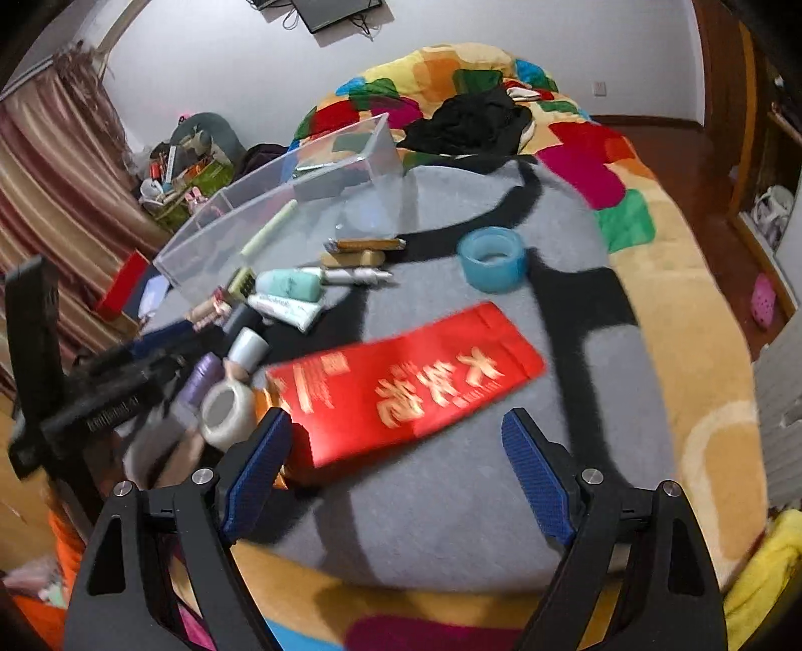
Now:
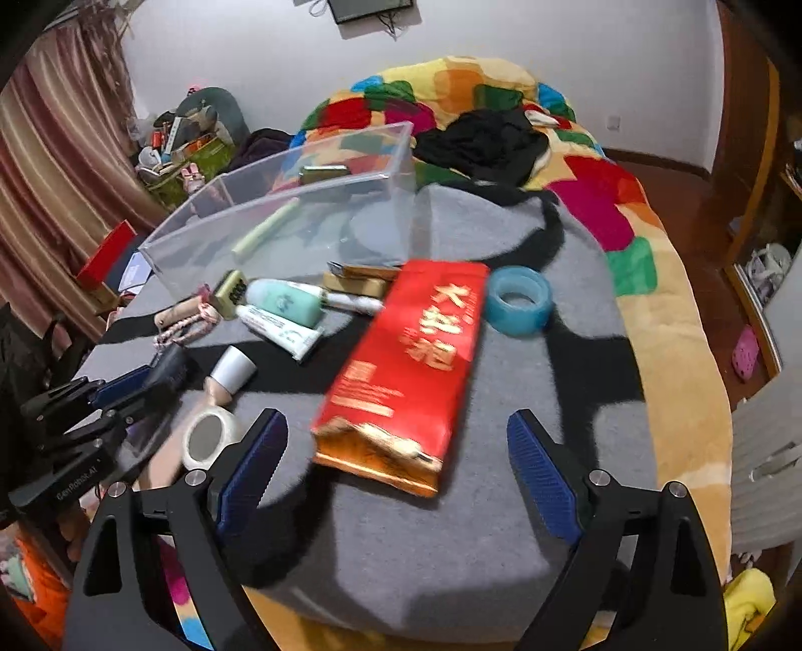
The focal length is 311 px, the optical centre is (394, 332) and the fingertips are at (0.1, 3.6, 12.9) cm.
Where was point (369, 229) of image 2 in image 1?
[361, 213]
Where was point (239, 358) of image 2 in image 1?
[253, 339]
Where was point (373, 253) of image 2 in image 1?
[366, 233]
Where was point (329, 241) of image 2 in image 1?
[326, 230]
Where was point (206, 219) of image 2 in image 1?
[213, 226]
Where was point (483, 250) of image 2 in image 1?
[466, 214]
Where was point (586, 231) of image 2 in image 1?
[569, 186]
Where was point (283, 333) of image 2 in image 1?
[289, 310]
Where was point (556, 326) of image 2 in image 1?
[538, 267]
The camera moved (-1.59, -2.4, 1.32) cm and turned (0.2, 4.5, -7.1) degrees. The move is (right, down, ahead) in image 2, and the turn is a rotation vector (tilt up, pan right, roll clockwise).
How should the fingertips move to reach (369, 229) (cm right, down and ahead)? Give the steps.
Match in image 1: (361, 213)
Lens distortion: too large to triangulate
Depth: about 19.9 cm
Right of the camera: about -1.7 cm
Down from the camera: about -6.9 cm
From the fingertips = (right, down, depth) - fingertips = (-1.7, -6.9, 19.9) - (0.1, 3.6, 12.9) = (-1.8, -10.5, 7.0) cm
Is that point where the fingertips would close? no
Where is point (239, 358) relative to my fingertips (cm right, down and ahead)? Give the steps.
Match in image 1: (253, 339)
Lens distortion: too large to triangulate
Depth: about 16.6 cm
Right of the camera: about -9.1 cm
Down from the camera: about 1.5 cm
From the fingertips = (right, down, depth) - fingertips = (-9.1, 1.5, 16.6) - (0.1, 3.6, 12.9) = (-9.2, -2.1, 3.7) cm
Is that point where the fingertips would close? no
